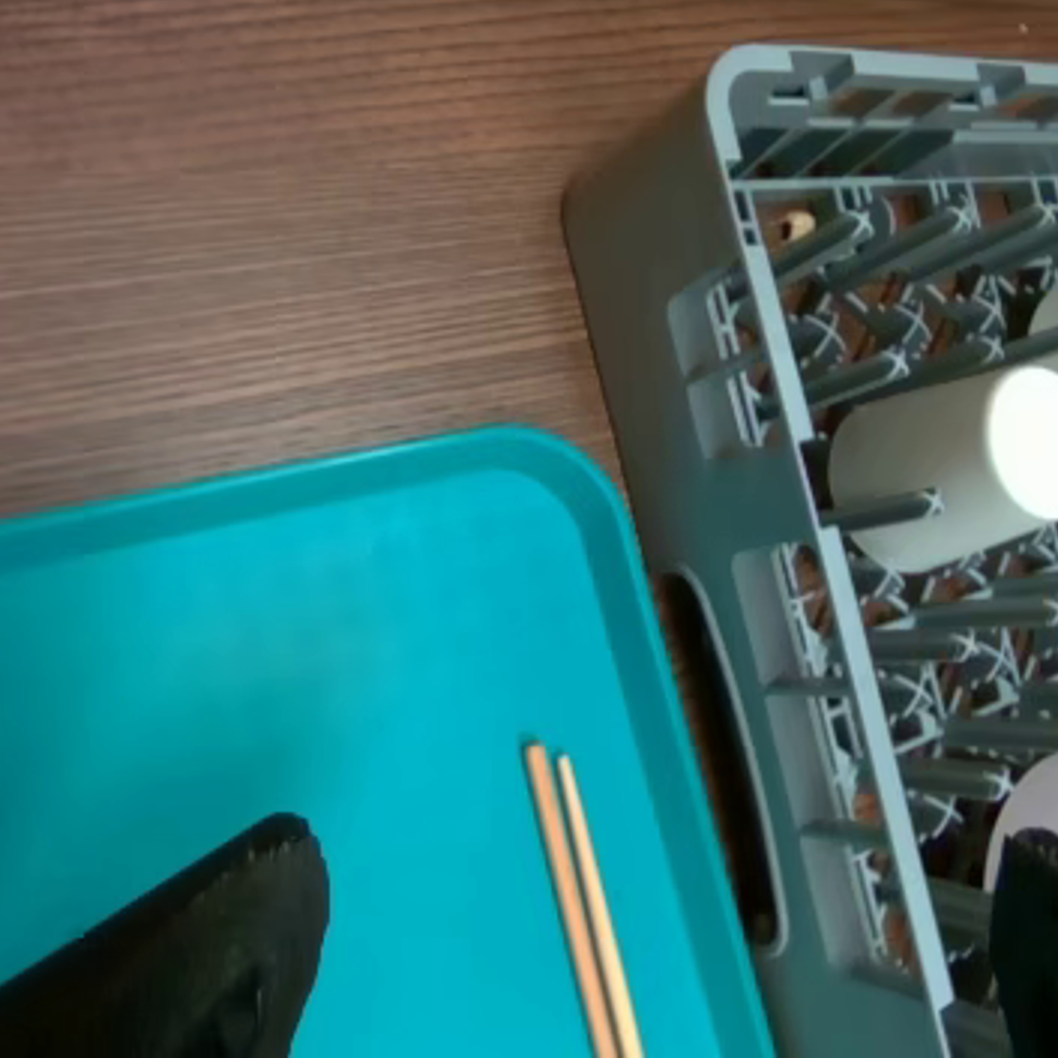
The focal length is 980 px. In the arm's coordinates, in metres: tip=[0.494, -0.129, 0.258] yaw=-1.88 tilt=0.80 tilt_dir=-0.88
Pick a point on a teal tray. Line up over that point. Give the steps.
Teal tray: pixel (22, 699)
Spot straight below the gripper: (272, 749)
Gap right in the image: about -0.071 m
Gap up in the image: about 0.015 m
Image right, in the arm's axes = (cos(yaw), sin(yaw)) = (cos(-1.88), sin(-1.88)) = (-0.304, -0.953)
Image up, in the arm's axes = (-sin(yaw), cos(yaw)) = (0.953, -0.304)
Move = gap right * image right + gap up * image up = -0.071 * (-0.304, -0.953) + 0.015 * (0.953, -0.304) = (0.036, 0.063) m
New position = tip + move = (0.494, -0.129) + (0.036, 0.063) = (0.530, -0.066) m
Length of the move = sqrt(0.036^2 + 0.063^2) = 0.073 m
Already lined up (within 0.02 m)? 0.073 >= 0.02, so no
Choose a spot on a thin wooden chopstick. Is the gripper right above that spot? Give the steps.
Thin wooden chopstick: pixel (570, 777)
Spot straight below the gripper: (272, 749)
Gap right in the image: about 0.104 m
Gap up in the image: about -0.010 m
Image right, in the arm's axes = (cos(yaw), sin(yaw)) = (cos(-1.88), sin(-1.88)) = (-0.304, -0.953)
Image up, in the arm's axes = (-sin(yaw), cos(yaw)) = (0.953, -0.304)
Move = gap right * image right + gap up * image up = 0.104 * (-0.304, -0.953) + (-0.010) * (0.953, -0.304) = (-0.041, -0.096) m
New position = tip + move = (0.494, -0.129) + (-0.041, -0.096) = (0.453, -0.225) m
Length of the move = sqrt((-0.041)^2 + (-0.096)^2) = 0.104 m
Lined up (within 0.02 m)? 0.104 >= 0.02, so no
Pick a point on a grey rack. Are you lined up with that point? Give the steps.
Grey rack: pixel (828, 229)
Spot straight below the gripper: (272, 749)
Gap right in the image: about 0.165 m
Gap up in the image: about 0.189 m
Image right, in the arm's axes = (cos(yaw), sin(yaw)) = (cos(-1.88), sin(-1.88)) = (-0.304, -0.953)
Image up, in the arm's axes = (-sin(yaw), cos(yaw)) = (0.953, -0.304)
Move = gap right * image right + gap up * image up = 0.165 * (-0.304, -0.953) + 0.189 * (0.953, -0.304) = (0.130, -0.215) m
New position = tip + move = (0.494, -0.129) + (0.130, -0.215) = (0.624, -0.344) m
Length of the move = sqrt(0.130^2 + (-0.215)^2) = 0.251 m
Lined up (within 0.02 m)? 0.251 >= 0.02, so no
